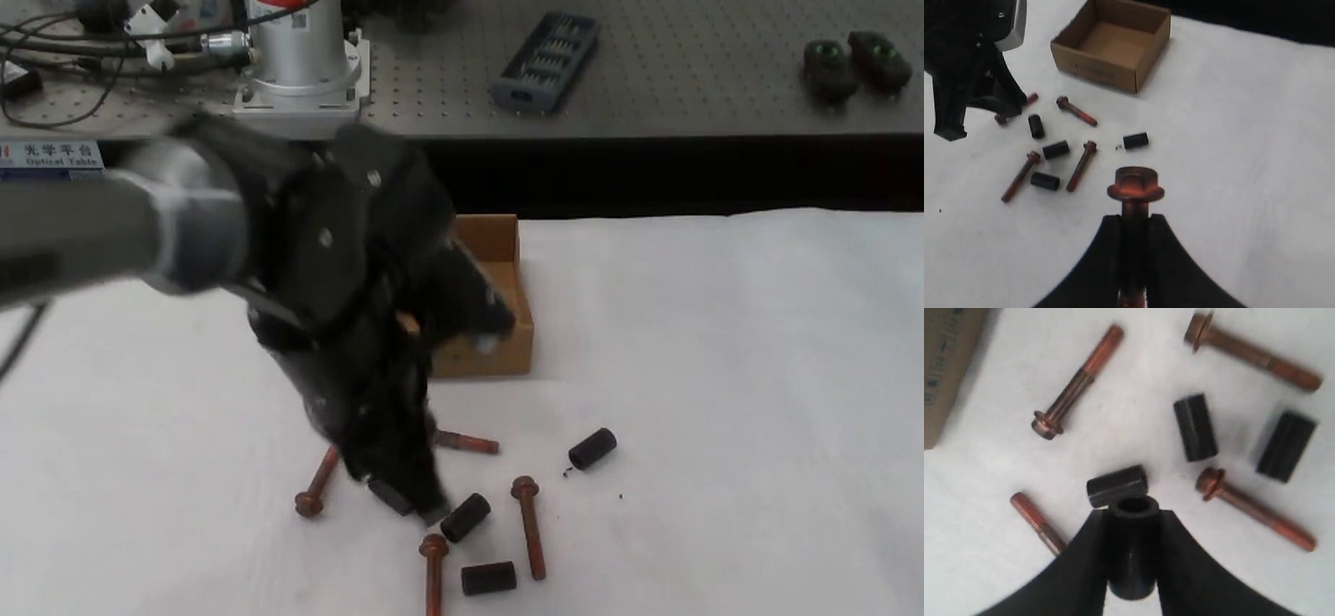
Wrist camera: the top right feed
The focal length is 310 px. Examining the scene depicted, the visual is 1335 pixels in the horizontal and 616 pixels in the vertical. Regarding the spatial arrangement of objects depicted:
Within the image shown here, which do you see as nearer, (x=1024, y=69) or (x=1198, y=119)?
(x=1198, y=119)

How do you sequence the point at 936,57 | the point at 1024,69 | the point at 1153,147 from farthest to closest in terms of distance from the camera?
the point at 1024,69 → the point at 1153,147 → the point at 936,57

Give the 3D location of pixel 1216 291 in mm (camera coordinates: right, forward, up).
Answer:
(17, 66, -31)

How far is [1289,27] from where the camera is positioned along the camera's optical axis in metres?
0.565

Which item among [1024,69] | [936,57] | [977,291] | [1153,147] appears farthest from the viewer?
[1024,69]

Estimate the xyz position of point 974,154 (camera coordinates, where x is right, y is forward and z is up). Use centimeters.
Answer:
(-23.2, 46.0, -2.0)

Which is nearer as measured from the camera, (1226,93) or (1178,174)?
(1178,174)

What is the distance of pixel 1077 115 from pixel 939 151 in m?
0.209

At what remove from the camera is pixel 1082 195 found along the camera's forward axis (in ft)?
1.361

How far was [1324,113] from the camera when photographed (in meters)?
0.465

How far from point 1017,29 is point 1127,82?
0.760 feet

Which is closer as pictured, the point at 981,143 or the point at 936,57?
the point at 936,57

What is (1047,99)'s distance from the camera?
51.0 centimetres

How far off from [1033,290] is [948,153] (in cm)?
24.6

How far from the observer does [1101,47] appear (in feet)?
1.859

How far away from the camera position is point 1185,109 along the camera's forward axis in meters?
0.484

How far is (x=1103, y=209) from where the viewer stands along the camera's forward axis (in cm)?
40.3

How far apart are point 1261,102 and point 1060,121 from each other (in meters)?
0.313

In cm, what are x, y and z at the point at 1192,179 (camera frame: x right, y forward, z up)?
(8.0, 41.9, -5.2)

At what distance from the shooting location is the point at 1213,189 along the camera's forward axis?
1.342 ft

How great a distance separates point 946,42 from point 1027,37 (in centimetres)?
36.1

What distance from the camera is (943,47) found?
0.262 metres
